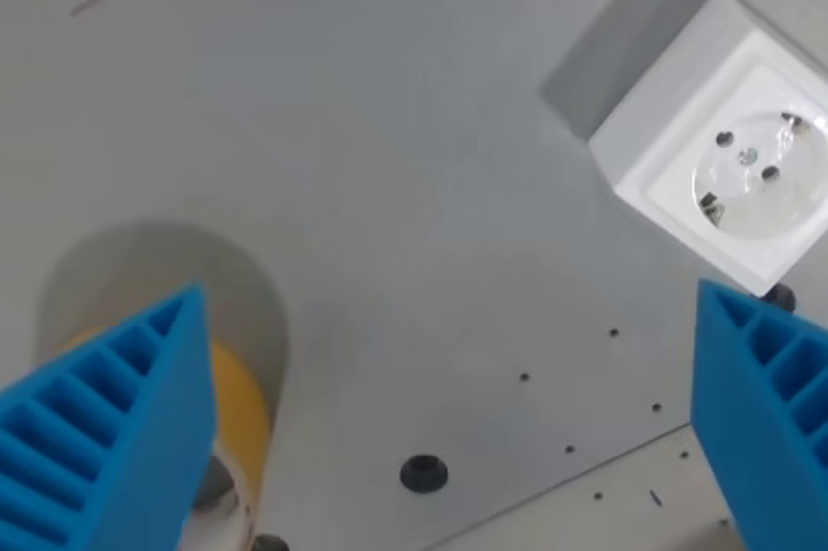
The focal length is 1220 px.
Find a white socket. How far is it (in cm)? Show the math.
Location: (735, 142)
Edge pixels: (670, 232), (812, 65)
Size in the image = √((812 − 670)² + (232 − 65)²) = 219 px
True size ≈ 6.1 cm
Distance = focal length × true size ÷ size in the image = 1220 × 6.1 ÷ 219 = 34.0 cm
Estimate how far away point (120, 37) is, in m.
0.382
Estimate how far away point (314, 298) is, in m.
0.425
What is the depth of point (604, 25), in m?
0.386
